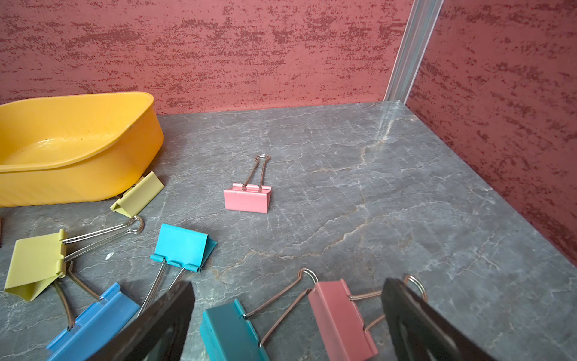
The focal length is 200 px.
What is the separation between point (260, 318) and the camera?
166 mm

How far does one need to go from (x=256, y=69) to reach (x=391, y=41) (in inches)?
10.59

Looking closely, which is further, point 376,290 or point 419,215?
point 419,215

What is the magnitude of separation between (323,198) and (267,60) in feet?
0.933

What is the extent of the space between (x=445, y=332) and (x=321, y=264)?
0.139m

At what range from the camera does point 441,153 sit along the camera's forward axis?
309mm

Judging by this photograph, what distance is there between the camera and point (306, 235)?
21.6 centimetres

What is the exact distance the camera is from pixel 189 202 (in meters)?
0.253

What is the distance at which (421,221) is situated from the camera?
223 millimetres

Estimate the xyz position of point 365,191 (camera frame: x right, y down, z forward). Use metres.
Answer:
(0.102, 0.016, 0.256)

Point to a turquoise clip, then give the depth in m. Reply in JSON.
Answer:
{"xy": [182, 245], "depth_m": 0.193}

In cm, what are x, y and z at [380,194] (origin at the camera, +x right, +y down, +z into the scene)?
(11.9, 1.9, 25.2)

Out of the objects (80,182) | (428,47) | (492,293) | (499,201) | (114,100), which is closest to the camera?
(492,293)

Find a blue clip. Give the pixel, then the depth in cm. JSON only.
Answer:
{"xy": [93, 321], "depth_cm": 14.8}

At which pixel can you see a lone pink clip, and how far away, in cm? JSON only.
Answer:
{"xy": [248, 200], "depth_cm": 23.1}

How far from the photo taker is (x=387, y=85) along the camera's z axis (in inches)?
17.49

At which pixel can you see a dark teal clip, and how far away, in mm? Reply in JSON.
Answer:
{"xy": [227, 334], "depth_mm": 144}

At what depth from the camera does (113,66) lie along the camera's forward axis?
0.365 metres

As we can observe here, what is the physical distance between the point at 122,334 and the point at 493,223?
12.58 inches

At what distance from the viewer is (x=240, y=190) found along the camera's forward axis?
9.47 inches

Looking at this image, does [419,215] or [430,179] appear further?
[430,179]
